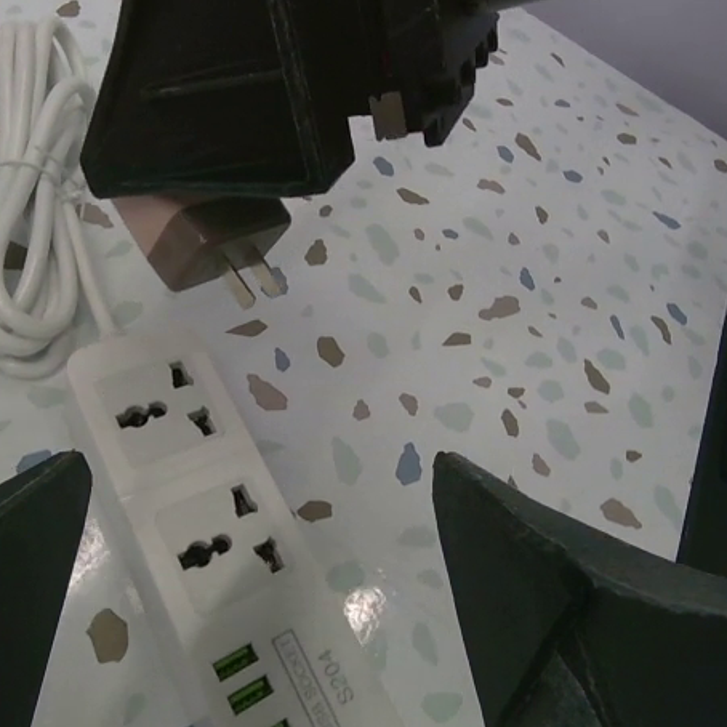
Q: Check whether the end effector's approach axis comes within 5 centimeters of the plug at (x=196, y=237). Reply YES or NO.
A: YES.
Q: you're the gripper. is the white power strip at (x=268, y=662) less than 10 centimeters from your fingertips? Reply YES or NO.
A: YES.
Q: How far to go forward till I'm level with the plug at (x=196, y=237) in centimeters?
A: 5.5 centimeters.
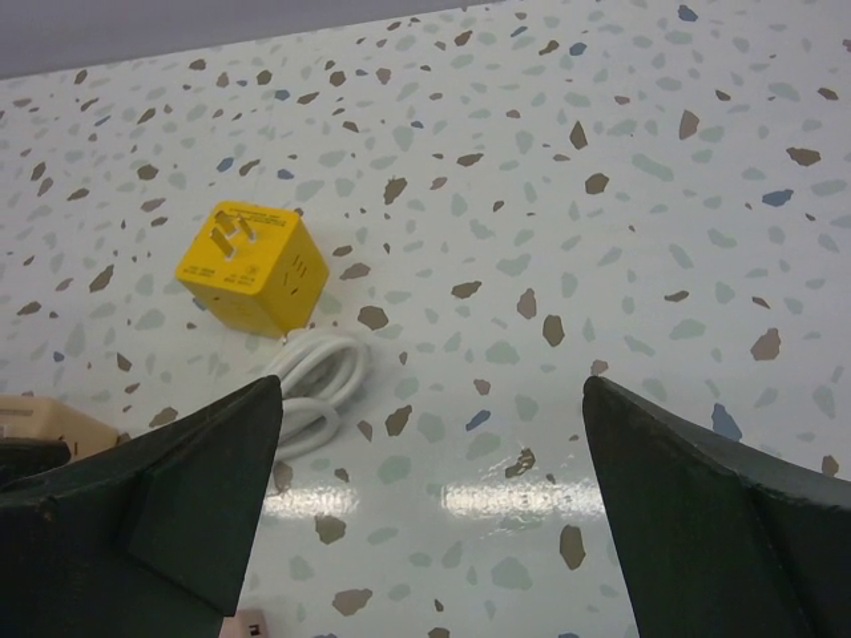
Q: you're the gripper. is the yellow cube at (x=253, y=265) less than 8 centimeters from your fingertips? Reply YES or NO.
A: NO.
